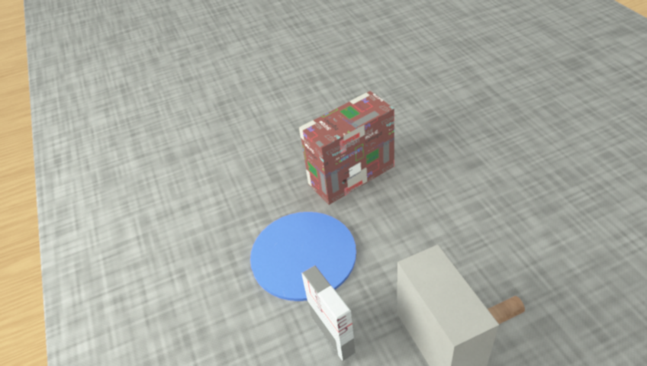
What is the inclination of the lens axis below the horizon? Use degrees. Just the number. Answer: 46
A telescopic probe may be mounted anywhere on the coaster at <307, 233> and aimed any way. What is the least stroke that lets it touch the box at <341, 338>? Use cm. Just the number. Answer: 1.1
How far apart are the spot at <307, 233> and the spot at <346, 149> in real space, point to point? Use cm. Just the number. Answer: 8.1
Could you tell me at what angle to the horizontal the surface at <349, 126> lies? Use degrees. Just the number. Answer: 1
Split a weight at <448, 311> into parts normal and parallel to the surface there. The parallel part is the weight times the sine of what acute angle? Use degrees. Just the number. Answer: 0
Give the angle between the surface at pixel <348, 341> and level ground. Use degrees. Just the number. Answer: 90
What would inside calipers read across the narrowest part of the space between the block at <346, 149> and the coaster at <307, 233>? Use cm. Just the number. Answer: 1.4
